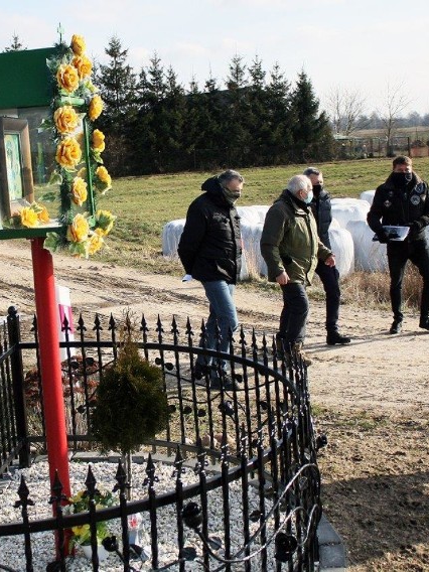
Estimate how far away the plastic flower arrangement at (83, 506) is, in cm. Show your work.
Edge pixels: (84, 490), (84, 545)
True span ≈ 30.2 cm
Span in pixels = 545 - 490 = 55 px
Focal length ≈ 810 px
Depth = focal length · true span / span in pixels = 810 · 30.2 / 55 = 444.8 cm
